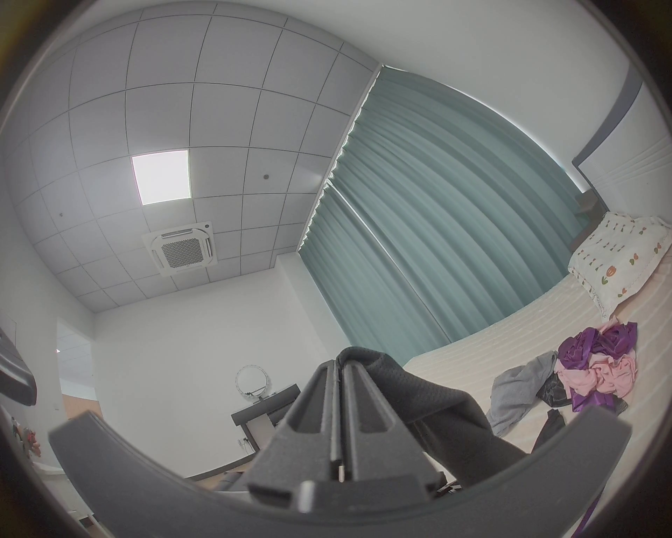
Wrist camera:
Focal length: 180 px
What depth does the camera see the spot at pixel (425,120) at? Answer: 127 cm
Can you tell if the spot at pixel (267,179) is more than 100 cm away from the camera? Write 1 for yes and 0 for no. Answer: 1
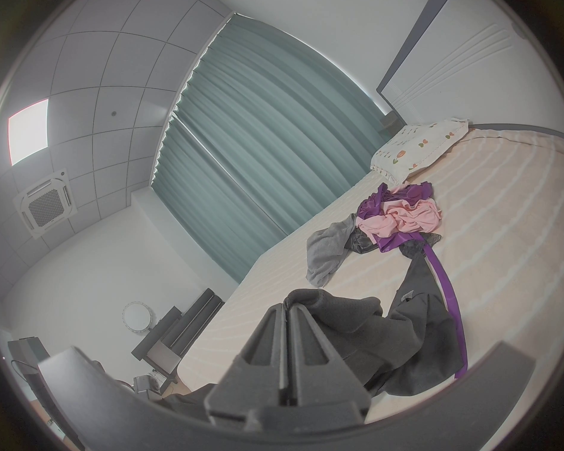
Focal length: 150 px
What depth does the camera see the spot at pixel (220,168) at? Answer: 189 cm
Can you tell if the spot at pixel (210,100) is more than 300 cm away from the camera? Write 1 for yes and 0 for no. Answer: 0
